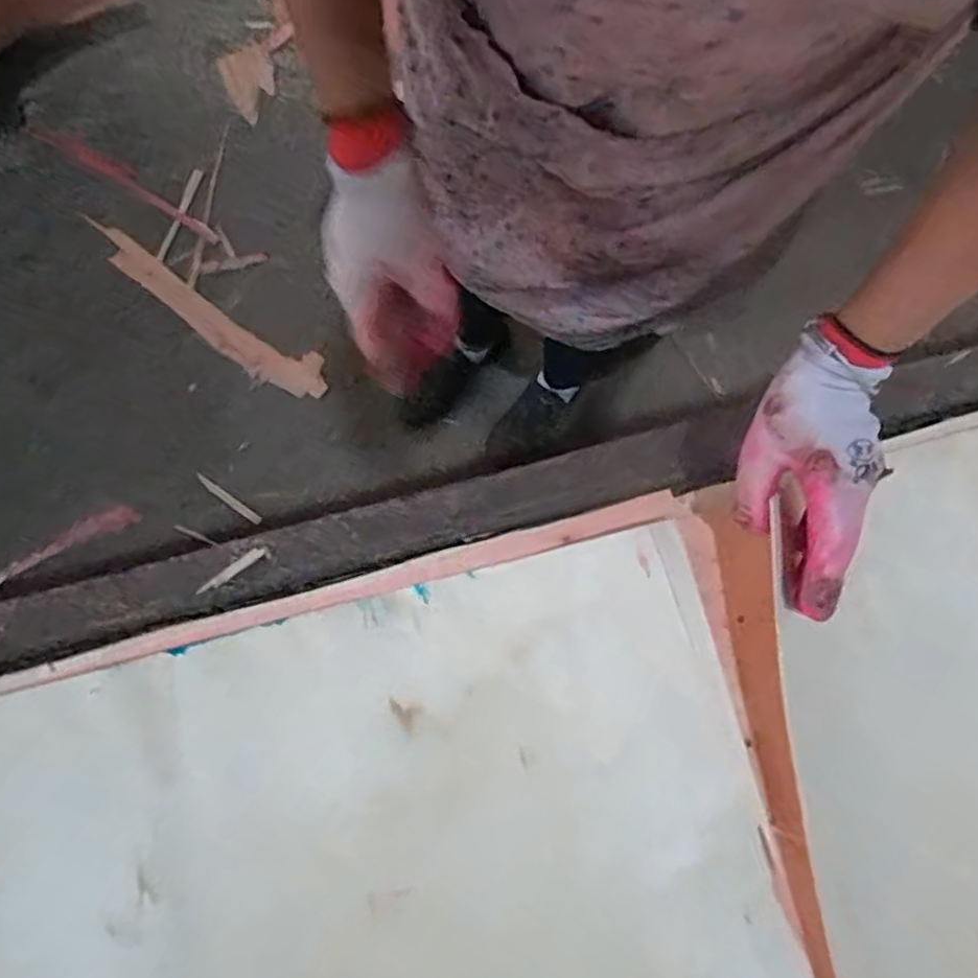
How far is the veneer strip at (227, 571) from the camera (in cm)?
61.3
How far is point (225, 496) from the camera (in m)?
1.31
